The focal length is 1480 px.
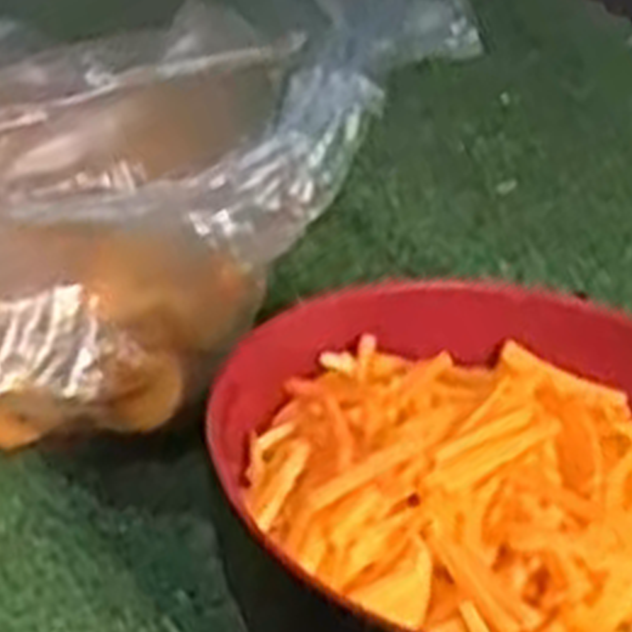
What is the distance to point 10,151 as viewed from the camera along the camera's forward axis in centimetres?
34.0

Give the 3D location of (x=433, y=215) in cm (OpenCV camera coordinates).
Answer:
(4.5, -3.9, 57.2)

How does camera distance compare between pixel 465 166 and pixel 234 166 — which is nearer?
pixel 234 166

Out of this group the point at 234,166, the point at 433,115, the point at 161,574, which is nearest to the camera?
the point at 234,166

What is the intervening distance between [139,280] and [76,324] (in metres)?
0.04

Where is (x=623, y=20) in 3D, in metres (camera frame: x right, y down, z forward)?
(0.148, -0.143, 0.721)

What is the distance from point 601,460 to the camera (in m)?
0.37

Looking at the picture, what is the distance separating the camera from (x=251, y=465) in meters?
0.39

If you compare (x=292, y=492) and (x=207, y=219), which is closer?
(x=207, y=219)

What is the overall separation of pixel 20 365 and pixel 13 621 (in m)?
0.07

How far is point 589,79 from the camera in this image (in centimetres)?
66.7

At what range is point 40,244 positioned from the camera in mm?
404

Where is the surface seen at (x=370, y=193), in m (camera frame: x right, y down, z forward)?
(0.021, -0.048, 0.582)

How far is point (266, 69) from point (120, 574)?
142mm

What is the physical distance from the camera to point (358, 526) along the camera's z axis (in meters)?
0.36

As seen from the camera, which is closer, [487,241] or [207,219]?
[207,219]

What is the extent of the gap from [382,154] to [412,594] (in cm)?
28.6

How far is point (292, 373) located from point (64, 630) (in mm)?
90

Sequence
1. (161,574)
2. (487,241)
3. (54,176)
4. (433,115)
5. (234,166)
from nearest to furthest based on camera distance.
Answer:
(234,166)
(54,176)
(161,574)
(487,241)
(433,115)

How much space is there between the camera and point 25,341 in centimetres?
39.9

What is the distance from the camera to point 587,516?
0.36m

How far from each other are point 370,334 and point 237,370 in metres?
0.05

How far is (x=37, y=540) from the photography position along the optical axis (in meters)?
0.41
